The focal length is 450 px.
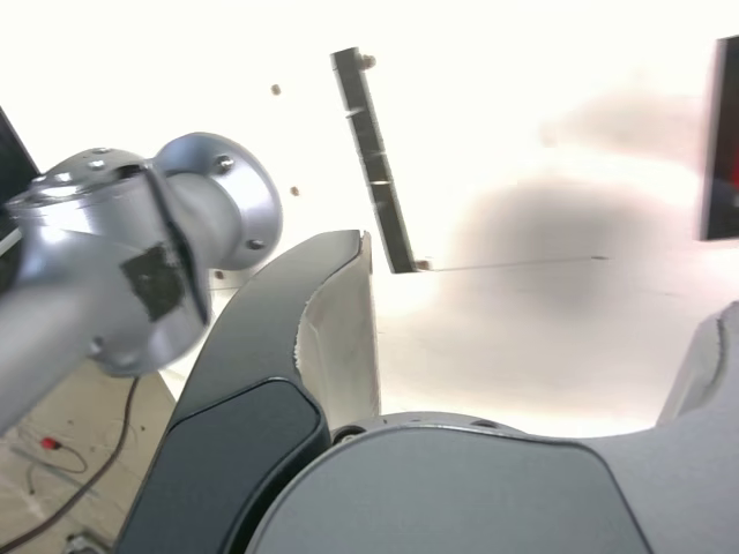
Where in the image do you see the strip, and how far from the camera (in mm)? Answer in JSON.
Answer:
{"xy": [377, 162], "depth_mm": 289}

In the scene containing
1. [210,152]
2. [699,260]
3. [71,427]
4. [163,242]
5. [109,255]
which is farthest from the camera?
[71,427]

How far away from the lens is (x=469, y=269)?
0.31 m

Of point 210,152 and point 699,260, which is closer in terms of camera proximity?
point 699,260

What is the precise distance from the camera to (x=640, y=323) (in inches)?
11.60

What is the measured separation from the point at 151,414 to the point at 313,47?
1.98 m

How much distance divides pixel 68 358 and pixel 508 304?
0.26 m

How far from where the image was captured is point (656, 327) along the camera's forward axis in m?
0.29

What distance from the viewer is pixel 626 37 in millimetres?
220

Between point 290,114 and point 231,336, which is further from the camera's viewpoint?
point 290,114

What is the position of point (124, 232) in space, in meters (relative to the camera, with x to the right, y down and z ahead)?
(-0.121, -0.023, 0.224)

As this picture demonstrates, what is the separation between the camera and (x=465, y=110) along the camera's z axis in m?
0.26

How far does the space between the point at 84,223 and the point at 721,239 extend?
34.0cm

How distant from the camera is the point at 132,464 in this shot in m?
2.14

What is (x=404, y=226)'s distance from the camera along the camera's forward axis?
0.31 m

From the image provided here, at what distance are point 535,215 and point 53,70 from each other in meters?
0.35

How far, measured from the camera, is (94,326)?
0.22 meters

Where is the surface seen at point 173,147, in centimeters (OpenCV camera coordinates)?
(-13.4, -9.1, 31.1)
